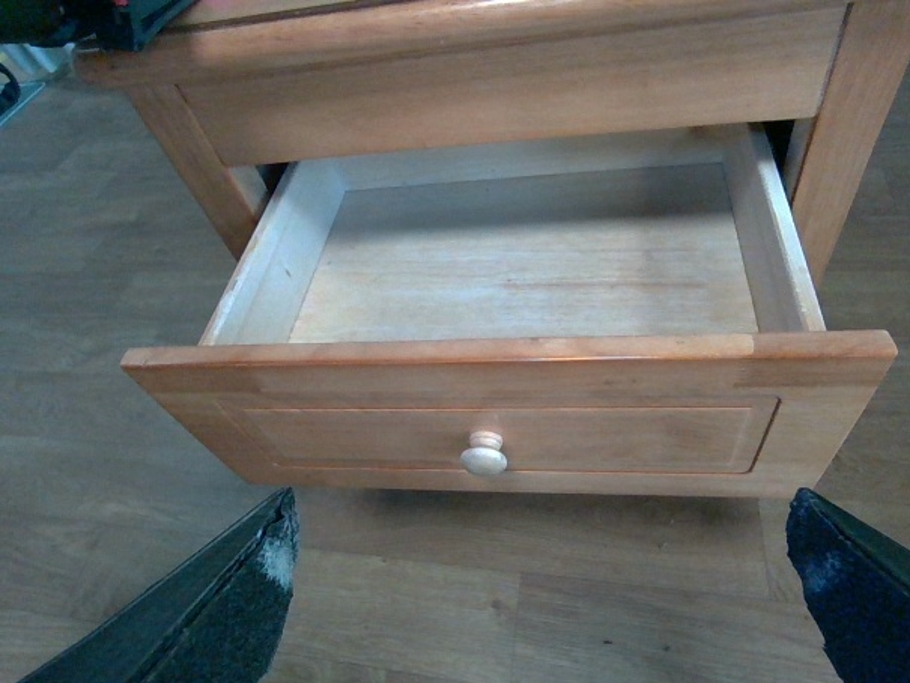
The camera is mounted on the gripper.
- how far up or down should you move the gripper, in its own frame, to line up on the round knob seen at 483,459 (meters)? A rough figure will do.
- 0.13 meters down
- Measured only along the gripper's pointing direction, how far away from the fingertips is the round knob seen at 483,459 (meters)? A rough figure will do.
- 0.17 meters
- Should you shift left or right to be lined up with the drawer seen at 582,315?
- Right
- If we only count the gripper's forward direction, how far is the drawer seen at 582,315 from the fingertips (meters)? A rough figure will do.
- 0.30 meters
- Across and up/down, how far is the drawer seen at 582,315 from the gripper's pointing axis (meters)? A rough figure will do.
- 0.06 meters right and 0.11 meters down
